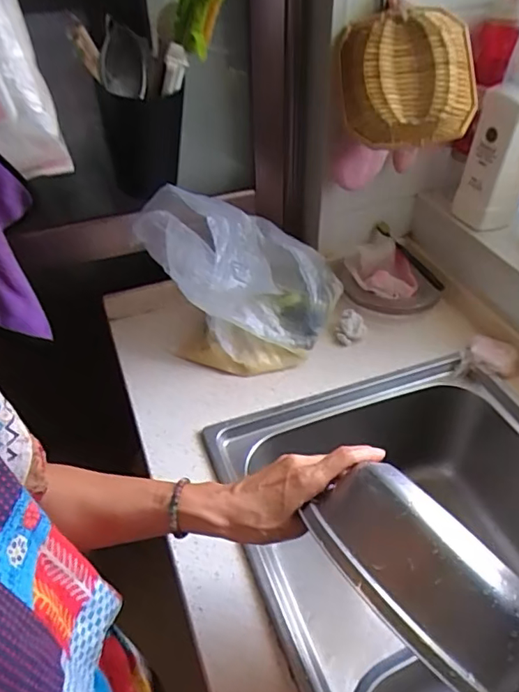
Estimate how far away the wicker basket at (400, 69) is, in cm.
72.8
